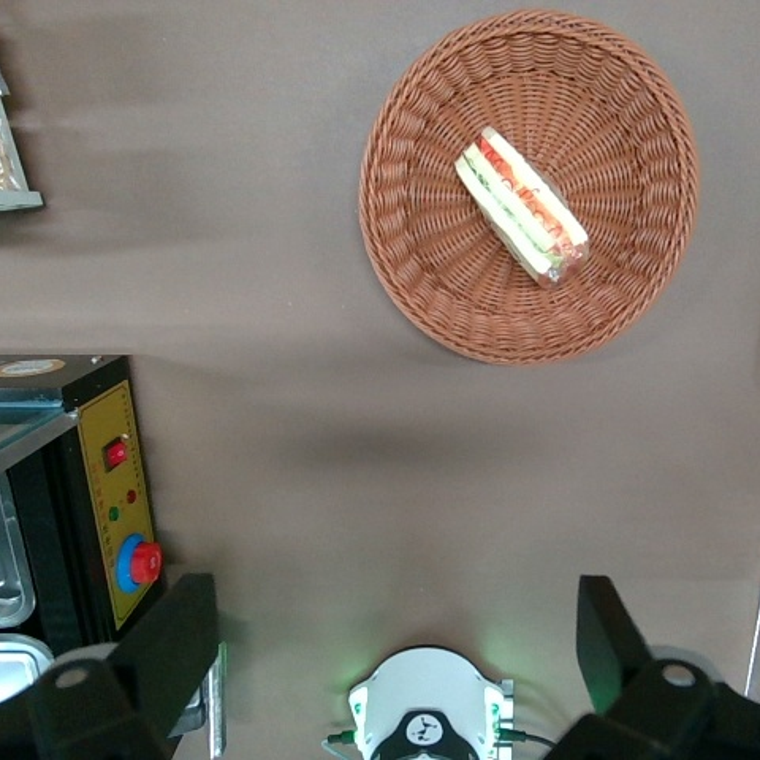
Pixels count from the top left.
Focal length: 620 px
If the sandwich drifted to the left in the image and the red button at (116,453) didn't move, would the two get closer horizontally?
yes
Suppose the robot picks up the red button at (116,453), then the sandwich. Which way does its hand move between the picks, left or right?
right
